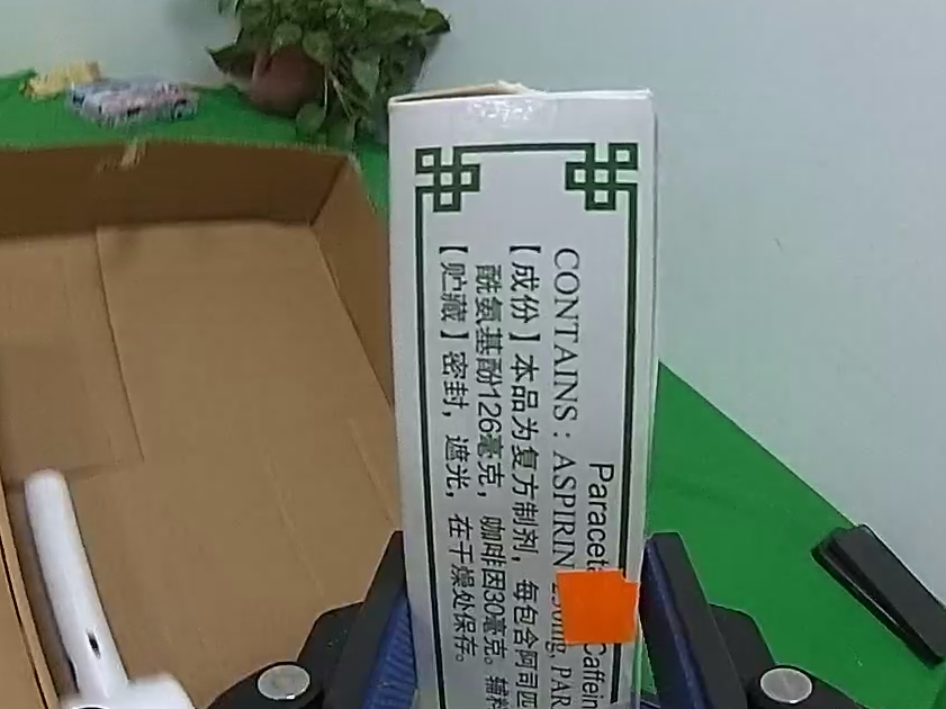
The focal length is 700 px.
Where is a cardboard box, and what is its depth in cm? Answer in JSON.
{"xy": [523, 253], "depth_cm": 9.9}
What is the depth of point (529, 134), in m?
0.094
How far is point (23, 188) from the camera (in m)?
0.335
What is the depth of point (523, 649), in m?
0.110
